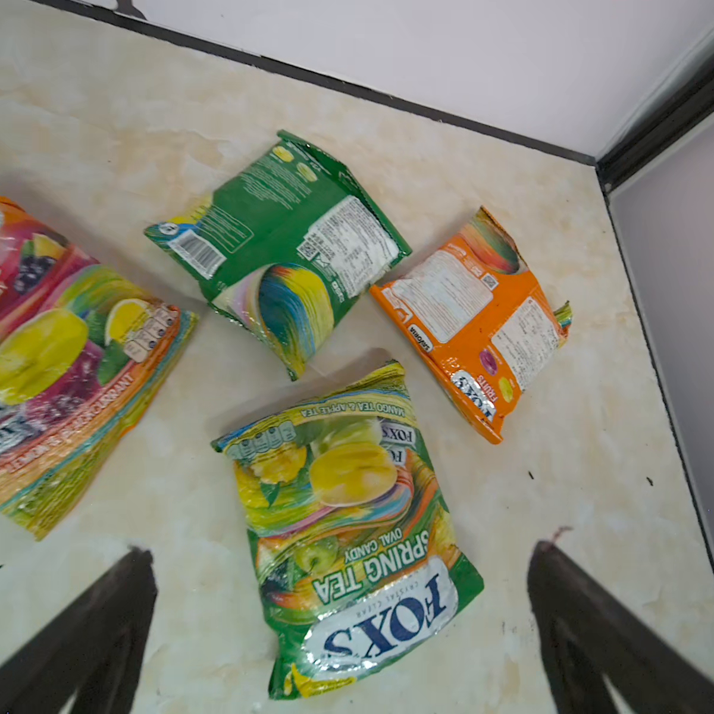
Input: Tell me: which way should the gripper move sideways to avoid the green packet at (285, 244), left or right?
Output: Right.
Input: camera frame: the location of the green packet at (285, 244) relative to the Spring Tea packet at (468, 306), as left/right, up/down, forward/back distances? (in meters)
Output: Left by 0.135 m, up by 0.038 m and back by 0.025 m.
